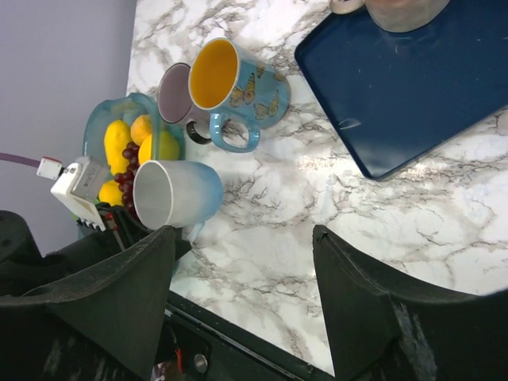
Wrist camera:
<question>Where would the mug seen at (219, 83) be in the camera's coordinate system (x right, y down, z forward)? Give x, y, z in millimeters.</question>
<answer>(-50, -146, 420)</answer>
